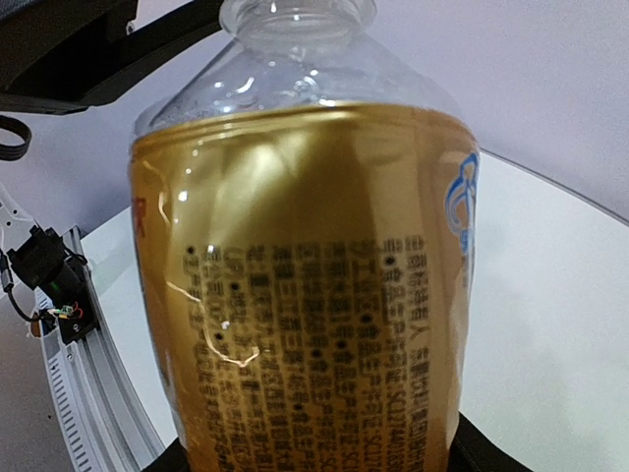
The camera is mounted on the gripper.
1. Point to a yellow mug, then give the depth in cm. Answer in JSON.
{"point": null, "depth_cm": null}
2. Please report the distance between the lens and the gold label at (314, 295). Use cm. Answer in JSON.
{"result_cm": 5.0}
3. Tell me the distance from the viewpoint to pixel (568, 408). Use cm. Answer in JSON.
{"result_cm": 25.0}
4. what depth is pixel (99, 120) at
Use cm. Answer in JSON.
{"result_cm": 57.8}
